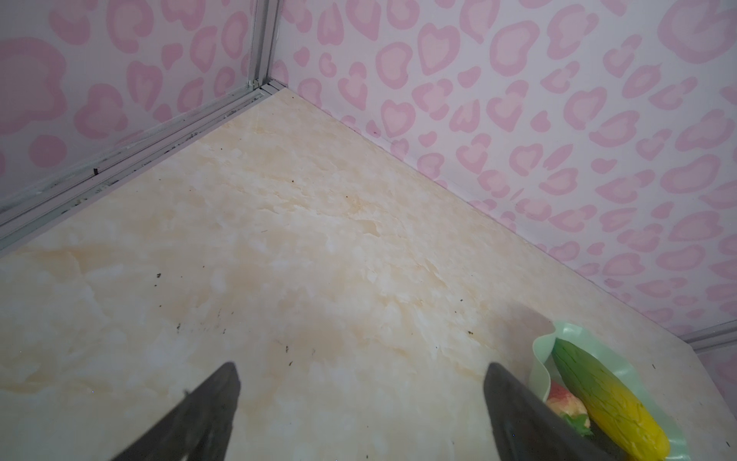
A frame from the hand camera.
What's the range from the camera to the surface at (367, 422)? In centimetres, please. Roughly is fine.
About 24 centimetres.

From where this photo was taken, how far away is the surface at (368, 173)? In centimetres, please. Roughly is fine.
The surface at (368, 173) sits about 48 centimetres away.

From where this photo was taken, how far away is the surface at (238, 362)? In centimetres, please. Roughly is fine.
The depth is 23 centimetres.

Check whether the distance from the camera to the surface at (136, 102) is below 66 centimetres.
Yep

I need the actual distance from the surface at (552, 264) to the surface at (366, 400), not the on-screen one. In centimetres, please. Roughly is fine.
Roughly 54 centimetres.

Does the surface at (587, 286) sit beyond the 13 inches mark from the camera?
Yep

